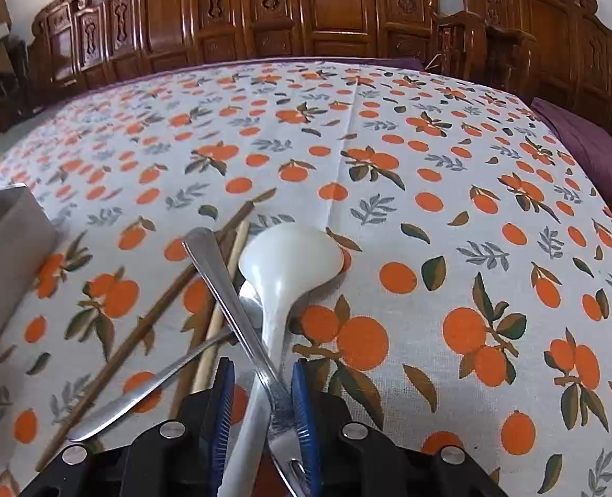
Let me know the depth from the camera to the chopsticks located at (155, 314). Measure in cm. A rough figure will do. About 16cm.
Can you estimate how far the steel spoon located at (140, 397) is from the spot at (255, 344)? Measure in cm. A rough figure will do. About 6cm.
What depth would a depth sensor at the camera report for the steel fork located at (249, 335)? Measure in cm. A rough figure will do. About 14cm.
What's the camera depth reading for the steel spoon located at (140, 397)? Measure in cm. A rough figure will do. About 12cm.
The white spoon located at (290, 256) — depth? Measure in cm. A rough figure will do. About 16cm.
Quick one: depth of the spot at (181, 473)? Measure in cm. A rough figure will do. About 6cm.
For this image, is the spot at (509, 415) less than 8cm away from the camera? No.
